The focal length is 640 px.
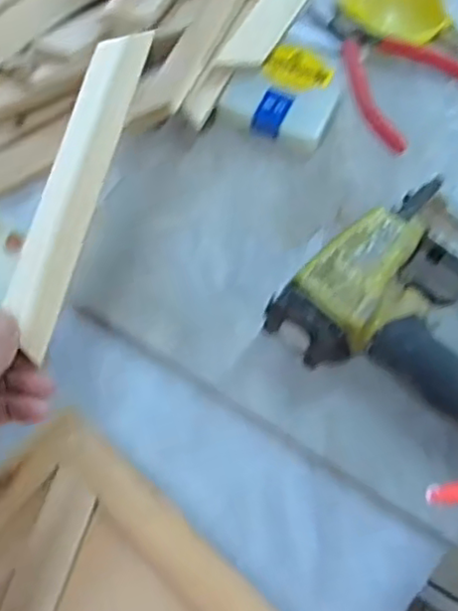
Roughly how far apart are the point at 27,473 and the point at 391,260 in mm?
243

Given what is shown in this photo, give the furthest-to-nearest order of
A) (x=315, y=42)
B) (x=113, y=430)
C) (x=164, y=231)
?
(x=315, y=42) → (x=164, y=231) → (x=113, y=430)

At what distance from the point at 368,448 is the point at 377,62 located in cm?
27.3

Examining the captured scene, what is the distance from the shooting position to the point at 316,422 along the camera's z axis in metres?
0.39

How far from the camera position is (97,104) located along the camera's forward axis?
1.127 ft

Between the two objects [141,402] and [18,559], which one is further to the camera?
[141,402]

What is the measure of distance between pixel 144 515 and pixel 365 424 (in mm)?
141

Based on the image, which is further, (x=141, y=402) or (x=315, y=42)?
(x=315, y=42)

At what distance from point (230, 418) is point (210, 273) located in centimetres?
9.7

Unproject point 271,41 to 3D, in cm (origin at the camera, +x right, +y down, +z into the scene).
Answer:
(2.7, -18.0, 46.0)

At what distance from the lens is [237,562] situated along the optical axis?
366mm

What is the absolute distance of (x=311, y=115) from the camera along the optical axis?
0.45m

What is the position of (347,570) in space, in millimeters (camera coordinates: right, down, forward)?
(67, 154, 367)

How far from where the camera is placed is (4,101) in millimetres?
444

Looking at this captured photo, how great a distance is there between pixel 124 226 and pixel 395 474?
0.23 metres

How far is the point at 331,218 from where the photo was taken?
44.9 centimetres

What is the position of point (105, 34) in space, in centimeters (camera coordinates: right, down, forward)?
(-8.6, -18.5, 44.9)

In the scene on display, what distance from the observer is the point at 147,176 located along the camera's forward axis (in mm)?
444

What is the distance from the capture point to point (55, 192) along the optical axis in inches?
12.98

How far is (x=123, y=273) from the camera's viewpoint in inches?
16.51

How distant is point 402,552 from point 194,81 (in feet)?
1.06

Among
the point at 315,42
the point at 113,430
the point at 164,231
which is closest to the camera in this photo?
the point at 113,430
